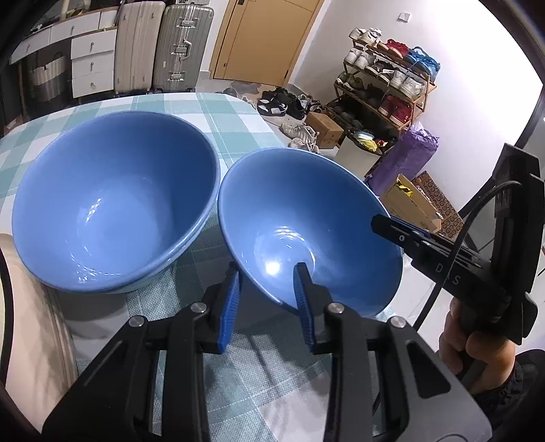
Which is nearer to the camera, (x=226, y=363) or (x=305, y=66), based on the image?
(x=226, y=363)

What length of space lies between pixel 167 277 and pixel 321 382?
0.18 meters

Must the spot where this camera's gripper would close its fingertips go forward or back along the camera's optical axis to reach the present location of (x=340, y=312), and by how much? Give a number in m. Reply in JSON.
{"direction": "back", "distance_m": 0.060}

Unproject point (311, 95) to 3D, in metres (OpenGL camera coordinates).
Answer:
(0.569, 1.550, -2.392)

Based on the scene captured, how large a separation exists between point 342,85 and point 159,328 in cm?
231.8

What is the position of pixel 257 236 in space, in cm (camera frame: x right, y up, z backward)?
(-1.1, -2.4, -20.5)

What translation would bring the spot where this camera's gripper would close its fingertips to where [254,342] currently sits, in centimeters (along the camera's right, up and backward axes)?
(-1.2, -7.9, -2.4)

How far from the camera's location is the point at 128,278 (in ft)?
0.27

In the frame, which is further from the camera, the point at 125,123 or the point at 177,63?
the point at 177,63

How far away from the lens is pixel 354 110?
1855 millimetres

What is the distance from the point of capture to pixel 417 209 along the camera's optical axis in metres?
1.04

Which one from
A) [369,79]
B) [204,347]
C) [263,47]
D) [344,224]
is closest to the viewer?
[204,347]

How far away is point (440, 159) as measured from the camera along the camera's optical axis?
4.663ft

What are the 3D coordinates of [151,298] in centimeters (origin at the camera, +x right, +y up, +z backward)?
(-10.0, -7.4, -14.6)

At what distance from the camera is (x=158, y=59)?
1.13 metres

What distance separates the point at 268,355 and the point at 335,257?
0.401 feet

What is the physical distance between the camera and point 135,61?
3.531ft

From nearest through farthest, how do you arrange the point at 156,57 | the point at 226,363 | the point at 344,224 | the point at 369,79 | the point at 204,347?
the point at 204,347 < the point at 226,363 < the point at 344,224 < the point at 156,57 < the point at 369,79

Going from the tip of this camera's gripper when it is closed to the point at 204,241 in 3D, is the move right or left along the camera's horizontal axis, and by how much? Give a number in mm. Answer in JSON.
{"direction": "left", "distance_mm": 64}

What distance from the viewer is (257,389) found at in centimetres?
12.6

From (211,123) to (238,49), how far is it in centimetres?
251.4

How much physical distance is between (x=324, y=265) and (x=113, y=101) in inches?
20.24

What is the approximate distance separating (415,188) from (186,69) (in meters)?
1.99

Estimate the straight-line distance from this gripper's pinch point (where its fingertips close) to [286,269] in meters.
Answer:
0.07

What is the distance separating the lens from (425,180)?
1531 millimetres

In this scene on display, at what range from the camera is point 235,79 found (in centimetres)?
235.4
